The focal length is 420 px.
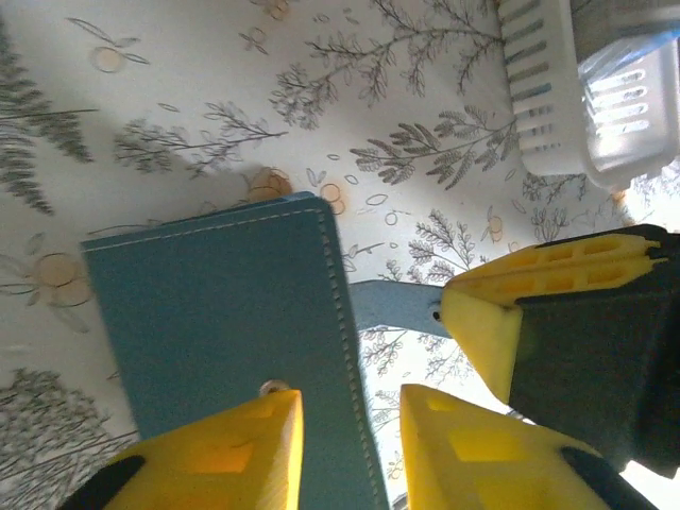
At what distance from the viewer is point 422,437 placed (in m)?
0.07

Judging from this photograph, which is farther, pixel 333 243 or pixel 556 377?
pixel 333 243

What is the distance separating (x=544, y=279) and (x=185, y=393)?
116 mm

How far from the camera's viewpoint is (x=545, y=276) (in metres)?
0.13

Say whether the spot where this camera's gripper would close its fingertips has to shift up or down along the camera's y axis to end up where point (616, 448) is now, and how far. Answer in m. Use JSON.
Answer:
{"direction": "down", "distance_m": 0.017}

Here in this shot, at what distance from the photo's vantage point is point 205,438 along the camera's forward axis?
0.233ft

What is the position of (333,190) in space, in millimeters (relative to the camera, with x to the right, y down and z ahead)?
(-4, -27, 169)

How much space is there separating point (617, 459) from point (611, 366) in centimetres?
2.9

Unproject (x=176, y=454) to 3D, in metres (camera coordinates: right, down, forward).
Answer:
(-0.026, 0.032, 0.065)

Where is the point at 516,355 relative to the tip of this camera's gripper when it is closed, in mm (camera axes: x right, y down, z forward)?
(48, -6, 24)

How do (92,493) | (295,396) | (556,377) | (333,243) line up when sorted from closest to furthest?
(92,493), (295,396), (556,377), (333,243)

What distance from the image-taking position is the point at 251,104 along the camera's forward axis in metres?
0.15

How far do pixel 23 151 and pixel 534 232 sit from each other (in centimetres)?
23.5

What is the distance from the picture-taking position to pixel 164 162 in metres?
0.14

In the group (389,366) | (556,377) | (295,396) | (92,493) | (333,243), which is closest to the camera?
(92,493)

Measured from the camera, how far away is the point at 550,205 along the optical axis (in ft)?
0.80

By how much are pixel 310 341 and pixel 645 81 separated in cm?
25.0

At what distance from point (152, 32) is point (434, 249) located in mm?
142

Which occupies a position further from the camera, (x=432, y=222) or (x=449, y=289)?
(x=432, y=222)

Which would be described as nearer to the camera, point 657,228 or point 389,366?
point 657,228

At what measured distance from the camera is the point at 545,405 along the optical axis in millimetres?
118

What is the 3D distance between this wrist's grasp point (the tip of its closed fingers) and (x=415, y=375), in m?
0.11

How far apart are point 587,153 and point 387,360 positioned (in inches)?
5.28

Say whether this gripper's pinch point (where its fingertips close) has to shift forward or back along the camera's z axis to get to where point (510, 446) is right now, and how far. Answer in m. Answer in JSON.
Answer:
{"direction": "back", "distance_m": 0.026}

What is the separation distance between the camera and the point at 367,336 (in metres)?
0.18

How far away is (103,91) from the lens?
5.02 inches

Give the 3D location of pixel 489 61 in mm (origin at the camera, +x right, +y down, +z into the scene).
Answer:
(76, -101, 214)
